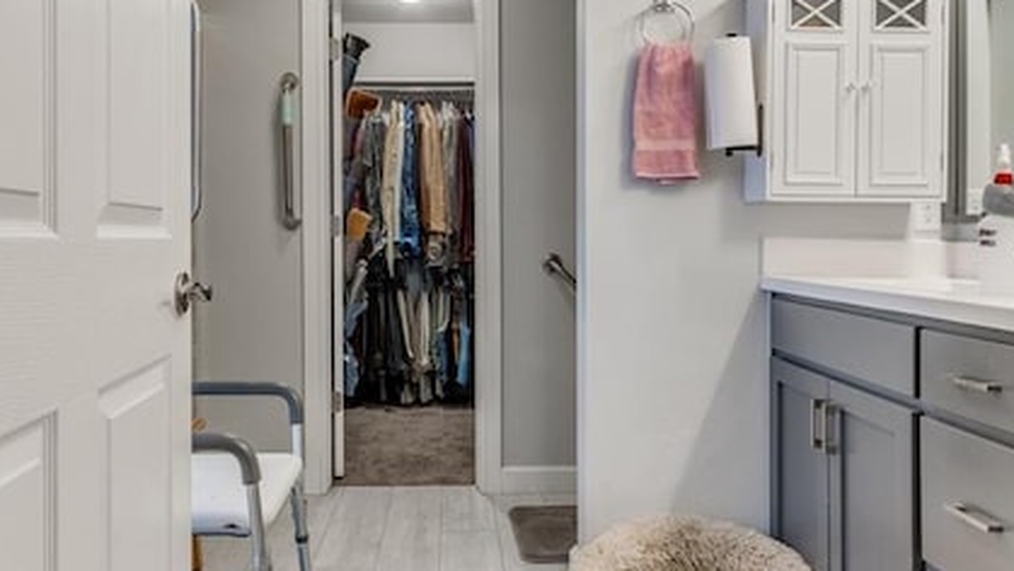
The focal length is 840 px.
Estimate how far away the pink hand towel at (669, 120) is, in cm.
234.6
